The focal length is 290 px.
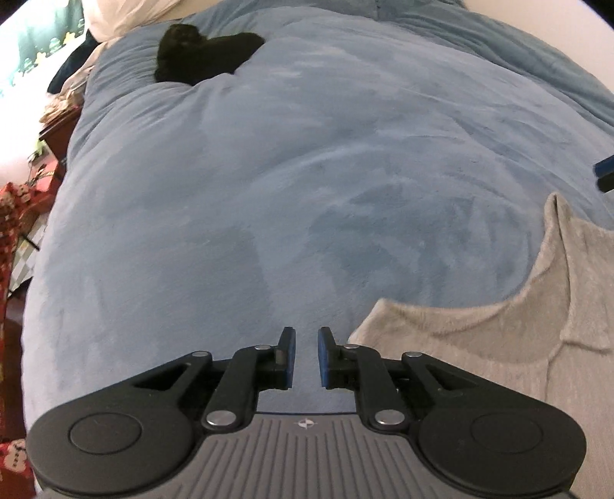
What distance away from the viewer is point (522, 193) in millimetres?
272

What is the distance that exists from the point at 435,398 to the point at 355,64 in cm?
56.4

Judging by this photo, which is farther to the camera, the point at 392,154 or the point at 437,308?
the point at 392,154

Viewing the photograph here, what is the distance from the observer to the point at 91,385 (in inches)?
8.31

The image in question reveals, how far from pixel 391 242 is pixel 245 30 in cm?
93.9

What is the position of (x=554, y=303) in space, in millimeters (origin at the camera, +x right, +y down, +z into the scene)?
(249, 33, 211)

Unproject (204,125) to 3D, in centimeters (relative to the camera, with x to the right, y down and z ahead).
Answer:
(-17.6, -24.7, 42.5)

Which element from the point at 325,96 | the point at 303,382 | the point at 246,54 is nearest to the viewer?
the point at 303,382

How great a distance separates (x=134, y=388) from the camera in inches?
2.93

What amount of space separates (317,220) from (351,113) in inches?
8.01

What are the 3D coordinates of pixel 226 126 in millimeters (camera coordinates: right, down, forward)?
(-131, -235, 414)

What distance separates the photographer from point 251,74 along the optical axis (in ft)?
1.716

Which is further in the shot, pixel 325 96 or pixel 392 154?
pixel 325 96

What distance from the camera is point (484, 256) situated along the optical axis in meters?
0.251

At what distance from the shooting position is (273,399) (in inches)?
8.33

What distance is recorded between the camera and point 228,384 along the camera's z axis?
0.285ft

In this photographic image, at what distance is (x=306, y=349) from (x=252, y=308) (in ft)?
0.197

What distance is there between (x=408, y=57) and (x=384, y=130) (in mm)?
260

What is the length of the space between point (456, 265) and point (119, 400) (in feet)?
0.908

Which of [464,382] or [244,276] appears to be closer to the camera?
[464,382]

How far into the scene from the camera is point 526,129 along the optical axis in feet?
1.020

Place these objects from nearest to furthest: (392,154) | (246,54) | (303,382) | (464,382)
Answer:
(464,382) < (303,382) < (392,154) < (246,54)

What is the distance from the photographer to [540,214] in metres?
0.256
